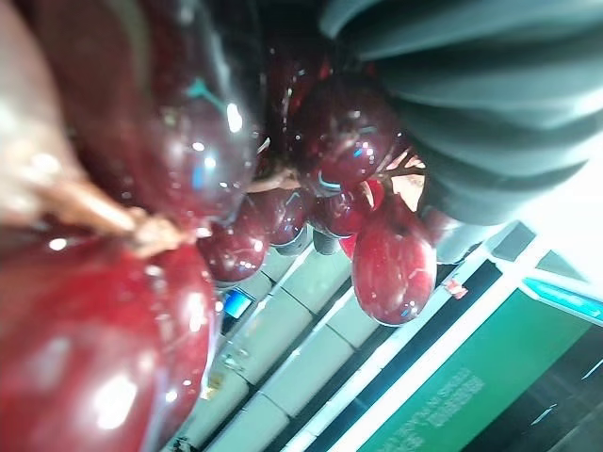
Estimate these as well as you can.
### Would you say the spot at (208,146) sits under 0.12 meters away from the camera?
yes

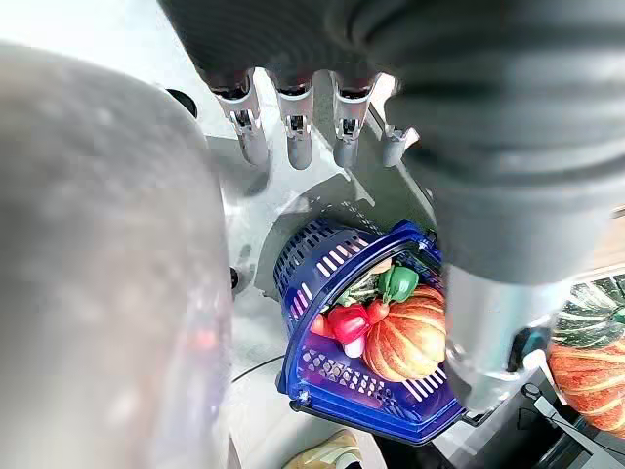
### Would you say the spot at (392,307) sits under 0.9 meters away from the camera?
yes

